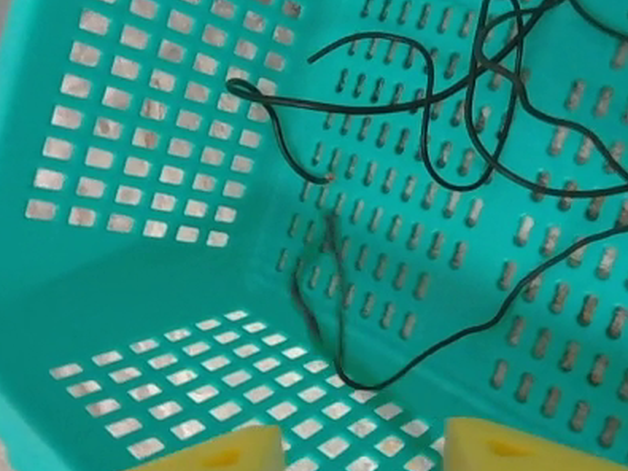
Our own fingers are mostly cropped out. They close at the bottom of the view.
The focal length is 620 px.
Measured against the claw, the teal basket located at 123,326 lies left.
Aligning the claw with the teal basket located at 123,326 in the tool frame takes 80 millimetres to the left and 52 millimetres down.
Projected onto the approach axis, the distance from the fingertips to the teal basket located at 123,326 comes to 105 millimetres.
